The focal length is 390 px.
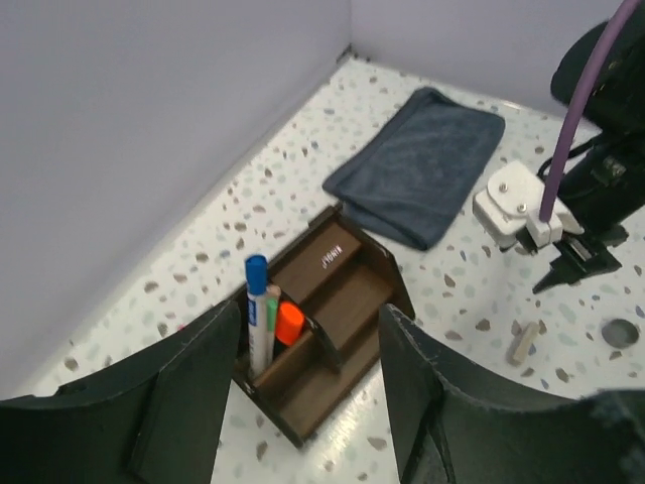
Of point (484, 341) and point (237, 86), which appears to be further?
point (237, 86)

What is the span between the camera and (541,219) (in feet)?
0.81

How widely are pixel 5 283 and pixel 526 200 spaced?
1.652 feet

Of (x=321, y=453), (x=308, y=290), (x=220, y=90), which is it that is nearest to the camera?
(x=308, y=290)

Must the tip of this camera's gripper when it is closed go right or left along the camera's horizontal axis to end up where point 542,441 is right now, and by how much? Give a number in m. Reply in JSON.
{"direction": "right", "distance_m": 0.032}

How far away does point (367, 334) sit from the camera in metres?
0.43

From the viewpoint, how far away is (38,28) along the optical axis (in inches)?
13.50

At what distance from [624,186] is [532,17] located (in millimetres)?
496

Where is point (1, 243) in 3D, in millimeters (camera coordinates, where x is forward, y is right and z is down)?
(391, -329, -2)

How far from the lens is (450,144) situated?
0.64 m

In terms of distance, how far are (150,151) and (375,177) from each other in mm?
318

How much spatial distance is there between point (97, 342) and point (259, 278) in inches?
12.53

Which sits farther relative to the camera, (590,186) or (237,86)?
(237,86)

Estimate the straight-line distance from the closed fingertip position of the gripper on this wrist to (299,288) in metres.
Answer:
0.23

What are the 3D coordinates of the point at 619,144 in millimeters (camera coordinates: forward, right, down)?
(279, 209, -72)

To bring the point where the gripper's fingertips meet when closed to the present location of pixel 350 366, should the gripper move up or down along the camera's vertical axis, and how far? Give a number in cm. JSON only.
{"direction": "down", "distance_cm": 10.4}

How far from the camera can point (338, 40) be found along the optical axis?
2.630ft

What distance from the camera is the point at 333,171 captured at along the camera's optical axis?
0.63 meters

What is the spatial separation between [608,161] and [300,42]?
1.866 ft

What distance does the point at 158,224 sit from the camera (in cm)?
57.3

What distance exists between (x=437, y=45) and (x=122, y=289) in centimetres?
69.8

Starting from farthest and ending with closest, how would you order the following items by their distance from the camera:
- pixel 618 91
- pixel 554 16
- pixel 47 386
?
pixel 554 16 > pixel 47 386 > pixel 618 91

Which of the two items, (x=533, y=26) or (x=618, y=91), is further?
(x=533, y=26)

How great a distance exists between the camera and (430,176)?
603 millimetres

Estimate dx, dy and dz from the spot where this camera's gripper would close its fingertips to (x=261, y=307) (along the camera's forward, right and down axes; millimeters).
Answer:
(172, -47, 26)

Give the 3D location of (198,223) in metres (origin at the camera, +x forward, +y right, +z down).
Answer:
(0.589, -0.196, -0.033)

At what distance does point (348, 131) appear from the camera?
26.89 inches
